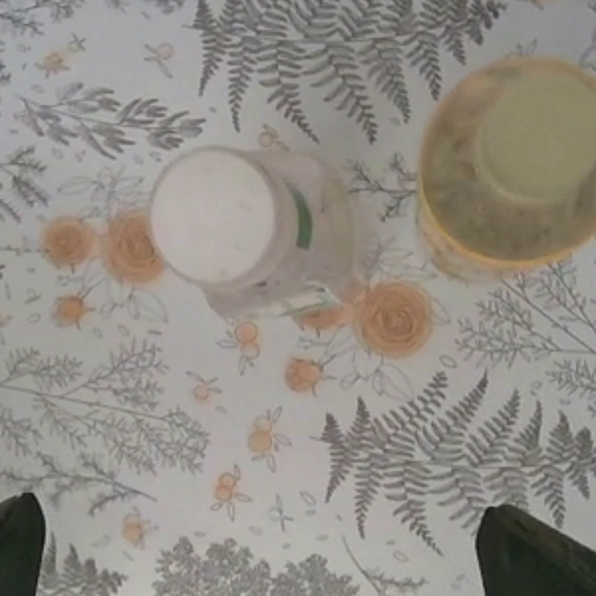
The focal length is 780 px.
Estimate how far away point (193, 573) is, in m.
0.46
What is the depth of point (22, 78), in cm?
43.6
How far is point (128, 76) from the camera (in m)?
0.42
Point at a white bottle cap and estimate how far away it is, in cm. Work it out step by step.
Position in the image: (217, 211)
Edge pixels: (178, 158), (252, 274)
Size in the image = √((252 − 178)² + (274 − 158)²) = 138 px
True size ≈ 3.7 cm
Distance = focal length × true size ÷ size in the image = 780 × 3.7 ÷ 138 = 20.9 cm
